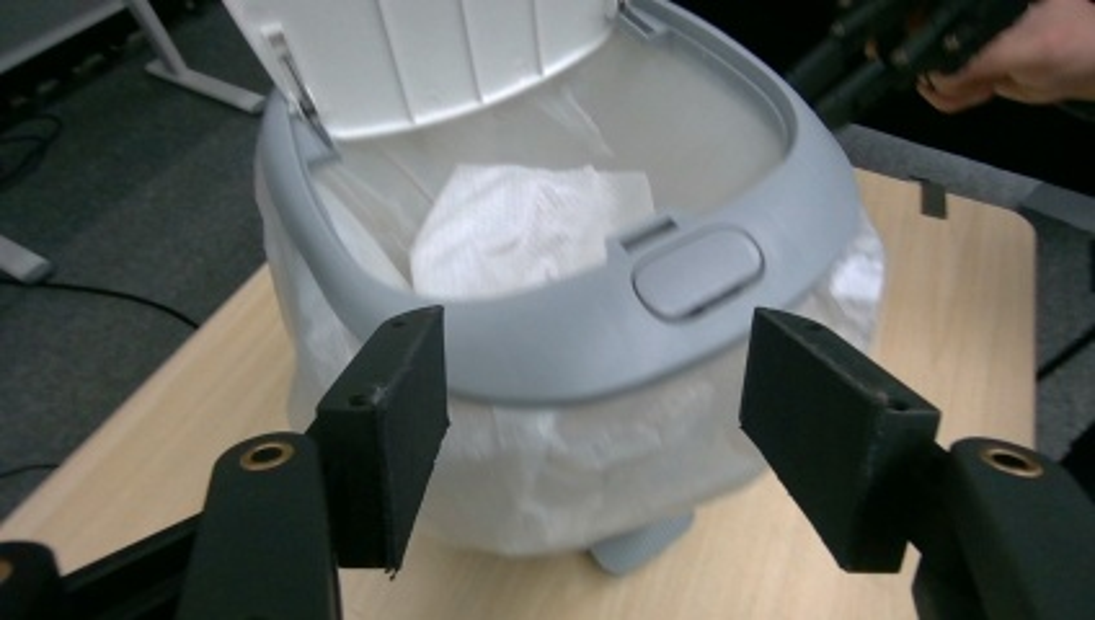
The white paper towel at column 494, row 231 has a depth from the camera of 253 mm.
